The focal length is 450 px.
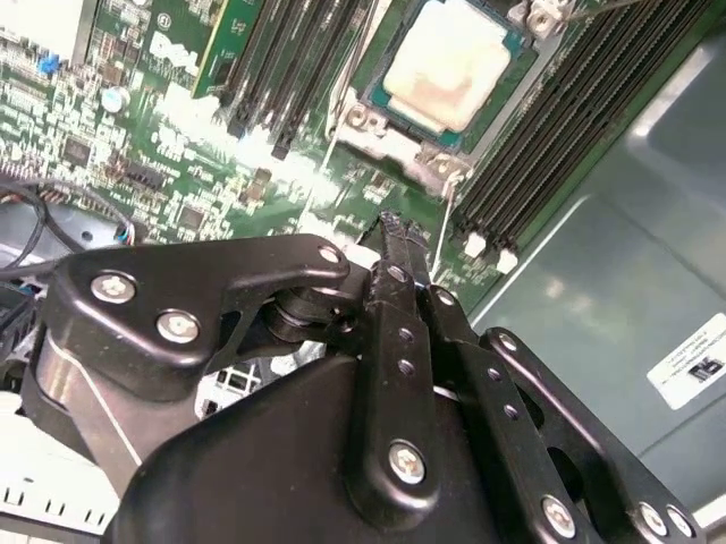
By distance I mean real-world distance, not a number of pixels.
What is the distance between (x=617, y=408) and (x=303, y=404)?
5.35 inches

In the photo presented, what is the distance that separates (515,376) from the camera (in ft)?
0.358

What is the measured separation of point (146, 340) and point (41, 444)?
0.187m

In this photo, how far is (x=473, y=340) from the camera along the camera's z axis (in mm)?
115

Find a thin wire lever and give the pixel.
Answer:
(441, 238)

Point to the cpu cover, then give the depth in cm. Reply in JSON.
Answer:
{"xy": [445, 66], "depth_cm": 18.6}

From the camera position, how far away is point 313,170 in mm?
217

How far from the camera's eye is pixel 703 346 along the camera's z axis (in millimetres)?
141

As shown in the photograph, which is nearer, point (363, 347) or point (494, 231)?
point (363, 347)

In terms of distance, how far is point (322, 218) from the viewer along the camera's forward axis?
9.10 inches

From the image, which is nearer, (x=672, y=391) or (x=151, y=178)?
(x=672, y=391)

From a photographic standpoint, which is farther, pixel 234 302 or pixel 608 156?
pixel 608 156

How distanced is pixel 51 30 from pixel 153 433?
0.187m

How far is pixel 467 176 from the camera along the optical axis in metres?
0.216

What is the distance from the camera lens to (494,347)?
0.116 m

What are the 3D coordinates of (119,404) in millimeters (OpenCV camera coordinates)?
(-34, 19, 64)

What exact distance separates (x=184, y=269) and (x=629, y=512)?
9.1cm

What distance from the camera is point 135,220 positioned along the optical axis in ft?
0.751

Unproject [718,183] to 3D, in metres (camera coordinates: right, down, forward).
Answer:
(0.129, -0.031, 0.161)
